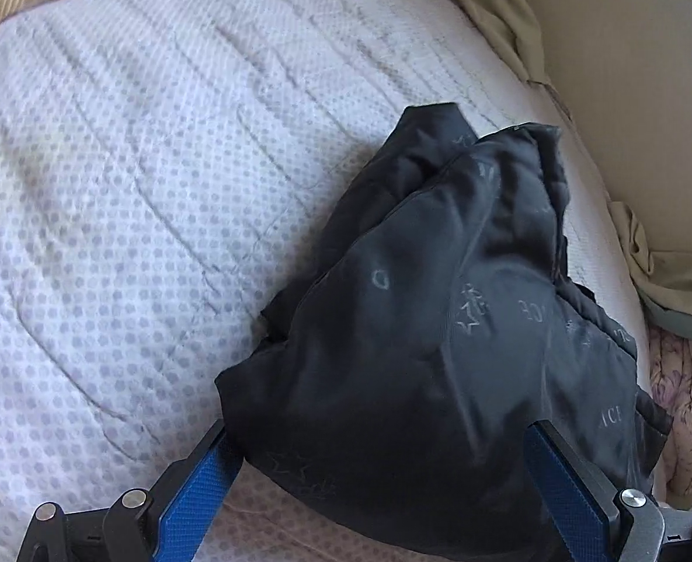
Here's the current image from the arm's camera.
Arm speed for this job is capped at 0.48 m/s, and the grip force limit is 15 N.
> Is the point at x=223, y=54 at less than 80 millimetres from the camera? Return a boolean.
false
> Depth of the white quilted bed located at x=100, y=220 from the viewer? Roughly is fine. Write numbers in words.
one hundred twenty-one millimetres
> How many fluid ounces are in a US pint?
16 fluid ounces
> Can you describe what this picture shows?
A crumpled piece of dark fabric with faint stars and numbers on it lies on a pale quilted cover, with two blue-padded gripper fingers reaching in from the bottom of the view.
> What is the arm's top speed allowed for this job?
The arm may move at up to 0.48 m/s.
> Depth estimate for the point at x=336, y=557, please. Roughly is fine. Write numbers in words.
one hundred thirty-six millimetres
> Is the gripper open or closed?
It is open.
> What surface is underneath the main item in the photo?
It is resting on a white quilted cover with a pattern of small dots.
> From this vantage point, how far off is the point at x=598, y=101? Roughly is fine. Write numbers in words.
six hundred one millimetres
